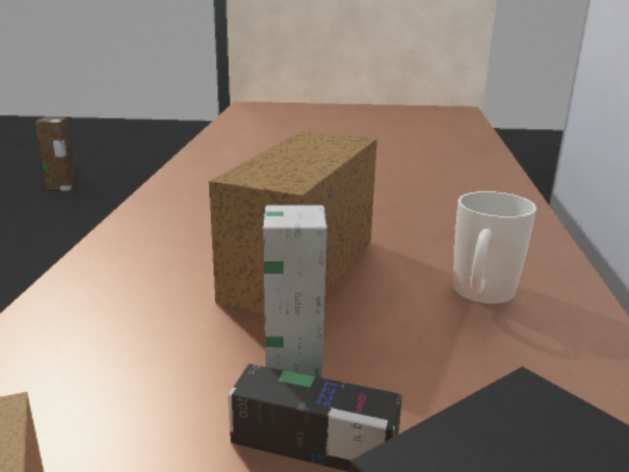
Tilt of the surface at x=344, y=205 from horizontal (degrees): 90°
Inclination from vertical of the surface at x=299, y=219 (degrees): 89°
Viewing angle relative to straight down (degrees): 67°
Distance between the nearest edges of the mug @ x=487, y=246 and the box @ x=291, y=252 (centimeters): 17.6 cm
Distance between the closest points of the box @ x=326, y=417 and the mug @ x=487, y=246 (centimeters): 19.4 cm
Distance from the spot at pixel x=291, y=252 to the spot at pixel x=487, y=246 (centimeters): 23.9 cm
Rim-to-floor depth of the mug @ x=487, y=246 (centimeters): 9.2 cm
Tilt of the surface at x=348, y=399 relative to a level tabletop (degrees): 0°
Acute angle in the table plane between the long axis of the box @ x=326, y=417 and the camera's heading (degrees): 75°
